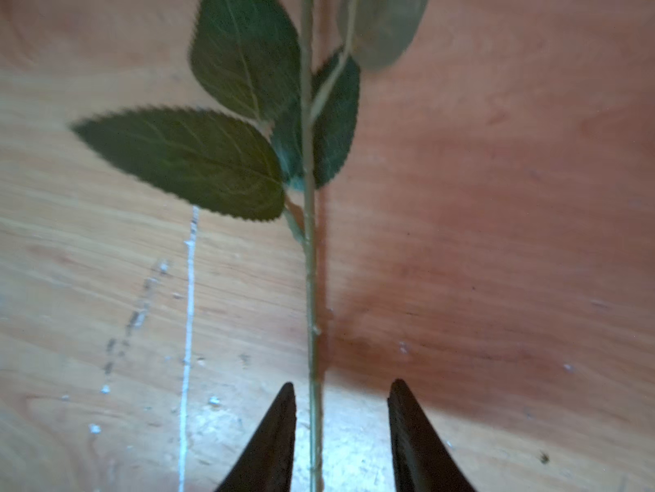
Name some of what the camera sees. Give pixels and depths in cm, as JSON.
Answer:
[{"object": "leaves", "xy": [181, 160], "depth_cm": 8.1}]

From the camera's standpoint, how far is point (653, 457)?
9.0 centimetres

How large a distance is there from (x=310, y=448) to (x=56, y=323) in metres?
0.132

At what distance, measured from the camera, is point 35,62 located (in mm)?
140

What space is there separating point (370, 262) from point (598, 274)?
0.080 metres

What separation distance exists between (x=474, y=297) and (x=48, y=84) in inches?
8.38

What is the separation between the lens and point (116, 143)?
75 millimetres

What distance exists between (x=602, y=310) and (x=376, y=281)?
0.080m

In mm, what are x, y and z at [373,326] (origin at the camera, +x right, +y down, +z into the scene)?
(19, 30, 109)

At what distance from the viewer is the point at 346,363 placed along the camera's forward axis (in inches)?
4.39

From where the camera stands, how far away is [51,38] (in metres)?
0.138

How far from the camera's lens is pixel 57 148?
138 millimetres

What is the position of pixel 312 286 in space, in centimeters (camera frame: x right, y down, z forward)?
(-0.6, 1.5, 11.3)

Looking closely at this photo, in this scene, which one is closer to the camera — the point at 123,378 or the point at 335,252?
the point at 335,252

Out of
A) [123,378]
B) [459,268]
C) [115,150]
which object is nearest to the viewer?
[115,150]

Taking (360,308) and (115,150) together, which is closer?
(115,150)

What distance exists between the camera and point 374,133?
0.107m

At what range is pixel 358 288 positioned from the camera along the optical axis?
4.31 inches
